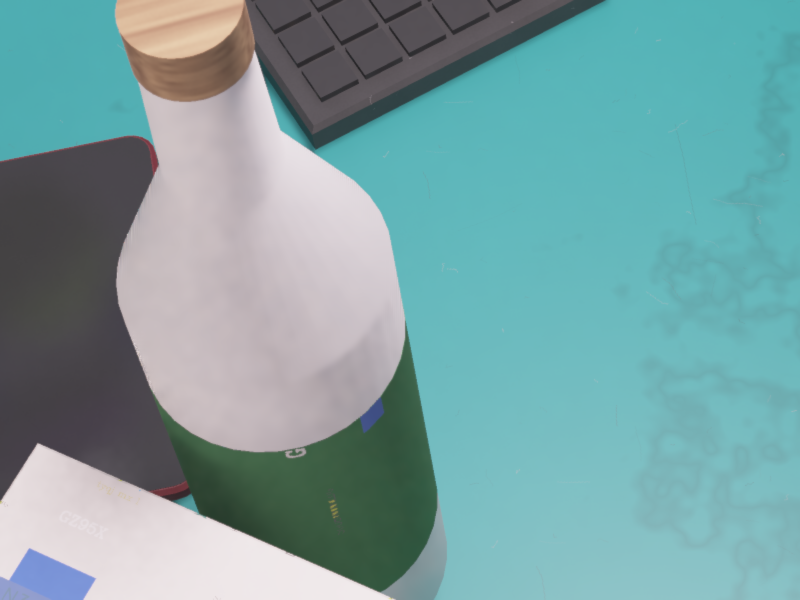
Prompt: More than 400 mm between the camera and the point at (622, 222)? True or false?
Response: True

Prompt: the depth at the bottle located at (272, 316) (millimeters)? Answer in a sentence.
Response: The camera depth at the bottle located at (272, 316) is 609 mm.

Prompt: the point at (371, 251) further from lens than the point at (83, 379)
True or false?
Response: False

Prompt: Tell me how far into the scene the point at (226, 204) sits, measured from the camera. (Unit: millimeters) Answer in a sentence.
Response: Along the camera's viewing axis, the point at (226, 204) is 586 mm out.

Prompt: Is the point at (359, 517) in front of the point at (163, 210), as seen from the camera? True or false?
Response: False

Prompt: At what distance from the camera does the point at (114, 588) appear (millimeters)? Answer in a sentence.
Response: Along the camera's viewing axis, the point at (114, 588) is 639 mm out.

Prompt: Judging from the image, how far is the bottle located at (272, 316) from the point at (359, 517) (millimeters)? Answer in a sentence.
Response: Measured point to point, the bottle located at (272, 316) and the point at (359, 517) are 111 mm apart.

